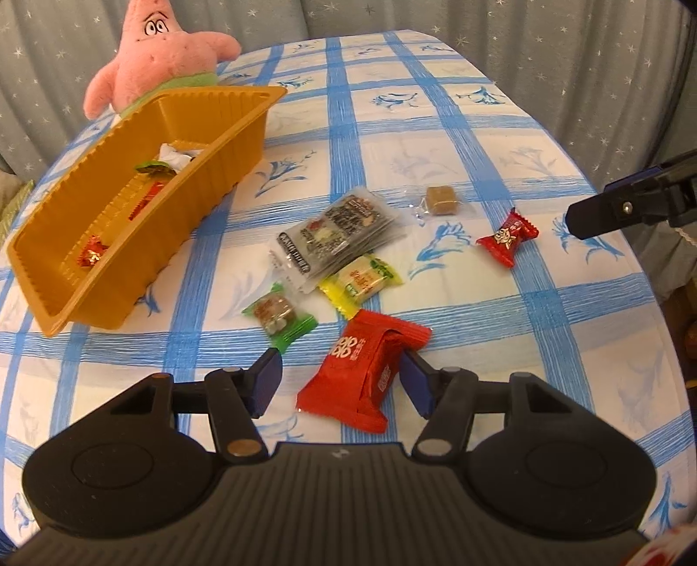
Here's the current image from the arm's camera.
Range to the brown cube sweet located at (442, 201)?
Approximately 219 mm.
Range to the surface at (516, 223)?
Approximately 190 mm.
Range to the large red snack pack located at (364, 368)?
Approximately 141 mm.
Range to the small red candy located at (508, 236)?
Approximately 188 mm.
Range to the yellow candy located at (362, 282)?
Approximately 191 mm.
